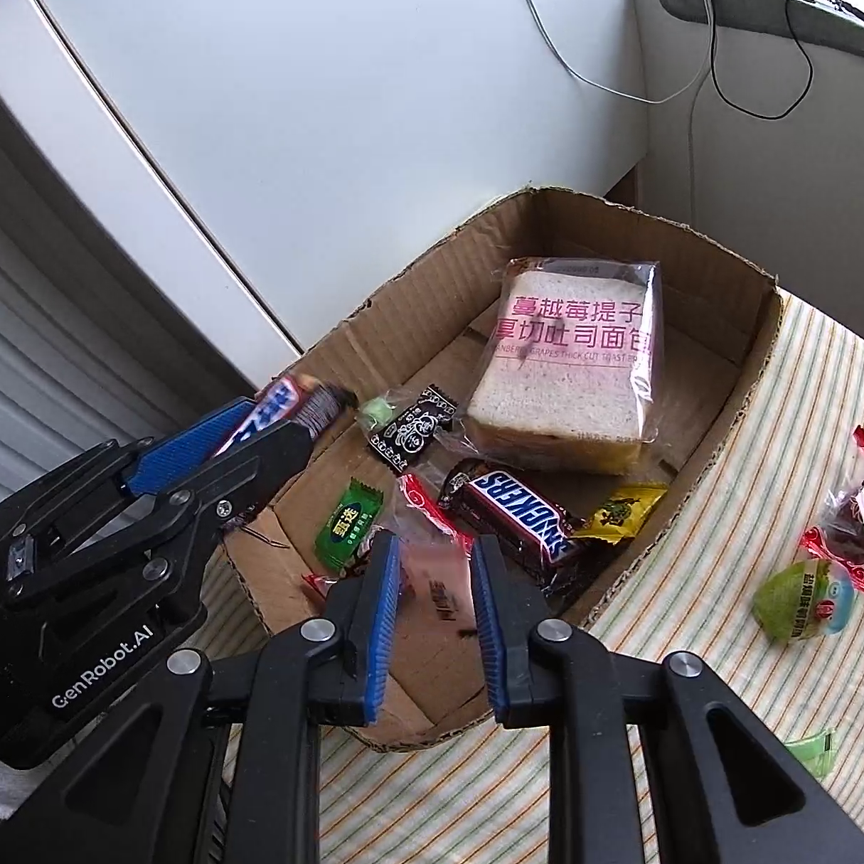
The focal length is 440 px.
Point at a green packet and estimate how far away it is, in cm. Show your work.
Location: (362, 501)
Edge pixels: (324, 562), (370, 487)
Size in pixels = √((370 - 324)² + (562 - 487)²) = 88 px
True size ≈ 4.6 cm
Distance from the camera = focal length · true size / size in pixels = 440 · 4.6 / 88 = 23.0 cm
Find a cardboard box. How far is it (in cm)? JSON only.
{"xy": [425, 325], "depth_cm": 24.8}
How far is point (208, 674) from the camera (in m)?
0.063
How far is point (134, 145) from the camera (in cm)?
14.6
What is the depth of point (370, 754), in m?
0.163
